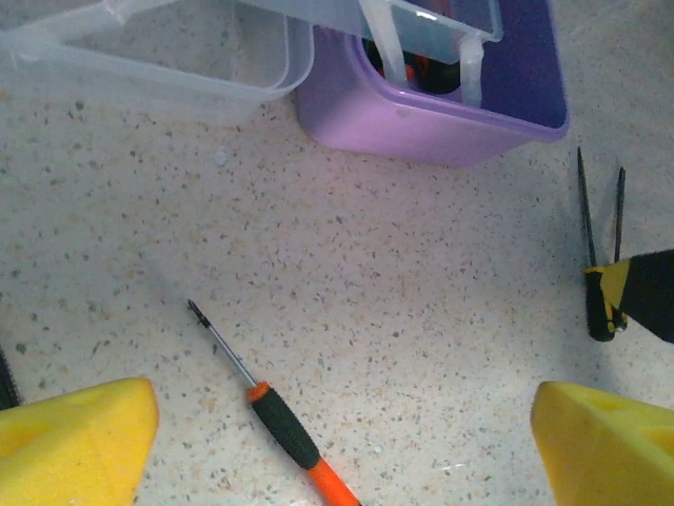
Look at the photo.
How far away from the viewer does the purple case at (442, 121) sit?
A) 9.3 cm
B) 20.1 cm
B) 20.1 cm
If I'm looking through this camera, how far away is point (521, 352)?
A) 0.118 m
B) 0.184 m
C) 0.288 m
C) 0.288 m
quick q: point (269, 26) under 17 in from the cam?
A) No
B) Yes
B) Yes
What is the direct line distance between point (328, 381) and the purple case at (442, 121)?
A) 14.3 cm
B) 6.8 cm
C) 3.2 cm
A) 14.3 cm
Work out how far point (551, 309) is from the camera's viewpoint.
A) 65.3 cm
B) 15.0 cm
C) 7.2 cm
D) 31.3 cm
D) 31.3 cm
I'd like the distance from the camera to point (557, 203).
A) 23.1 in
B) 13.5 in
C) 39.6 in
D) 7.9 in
B) 13.5 in
